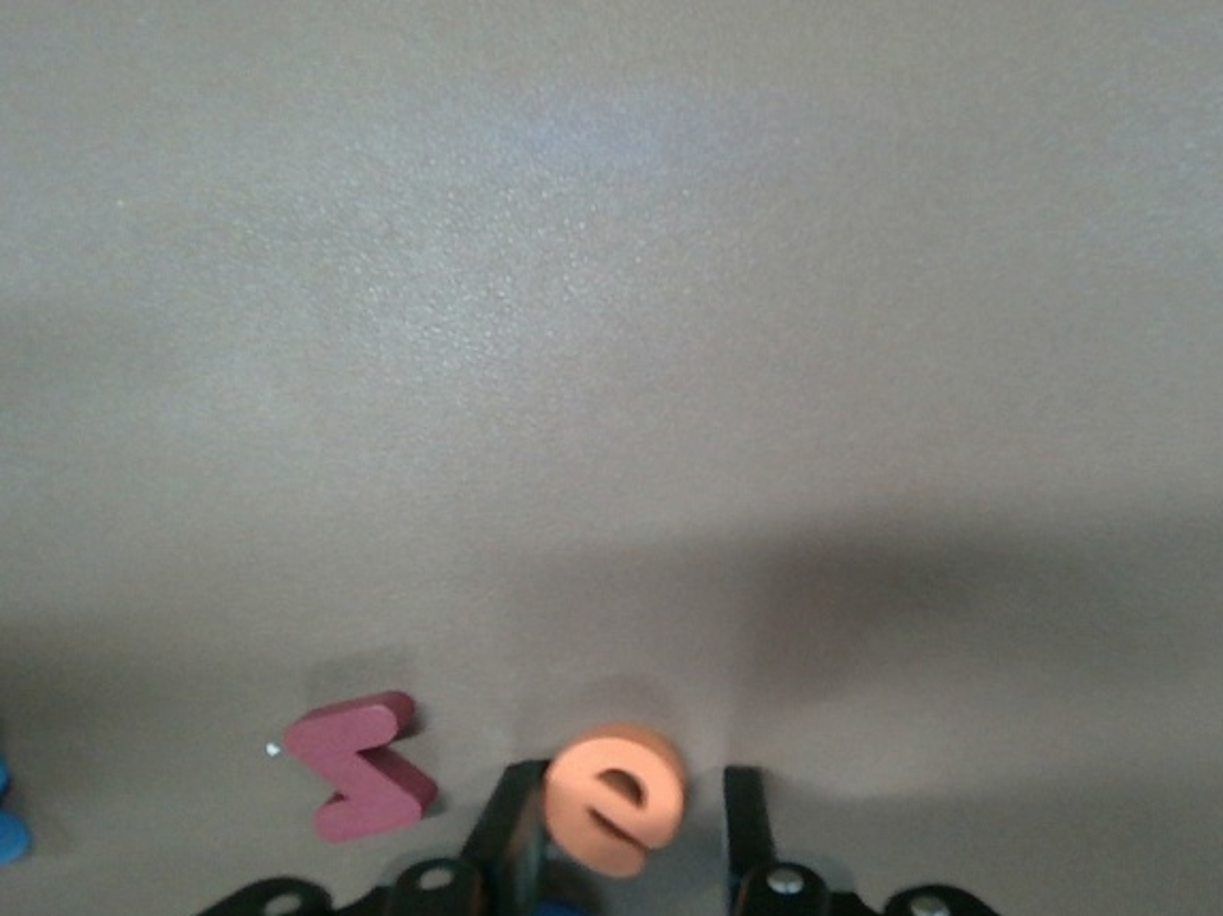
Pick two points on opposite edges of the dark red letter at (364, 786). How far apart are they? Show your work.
True size ≈ 2.6 cm
Edges: (343, 703), (377, 834)
Size in the image = sqrt((377 - 343)^2 + (834 - 703)^2) = 135 px
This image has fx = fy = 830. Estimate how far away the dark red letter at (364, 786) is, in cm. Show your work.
Depth = focal length * true size / size in the image = 830 * 2.6 / 135 = 16.0 cm
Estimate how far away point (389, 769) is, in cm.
15.5
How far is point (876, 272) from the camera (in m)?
0.145
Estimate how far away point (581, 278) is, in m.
0.148
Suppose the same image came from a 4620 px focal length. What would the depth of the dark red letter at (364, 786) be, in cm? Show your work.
Depth = focal length * true size / size in the image = 4620 * 2.6 / 135 = 89.0 cm
